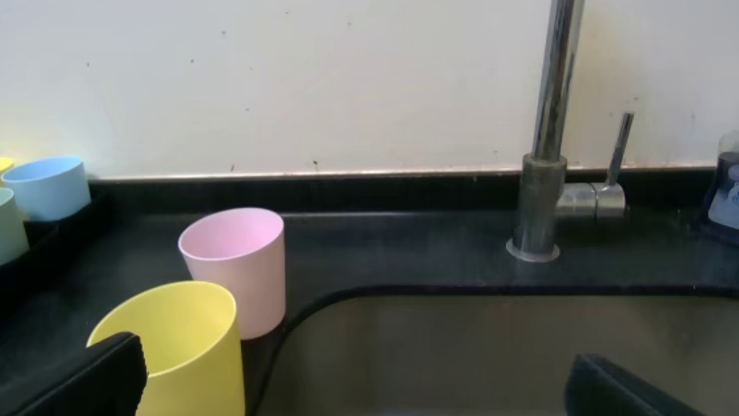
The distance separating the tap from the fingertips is 334 mm.
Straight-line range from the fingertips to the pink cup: 270 mm.
